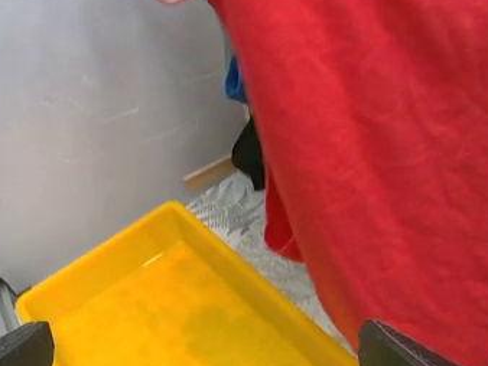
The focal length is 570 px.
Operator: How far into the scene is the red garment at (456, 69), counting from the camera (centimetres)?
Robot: 33 centimeters
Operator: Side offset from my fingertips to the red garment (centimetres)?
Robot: right: 15 centimeters
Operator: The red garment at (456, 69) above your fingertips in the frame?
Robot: yes
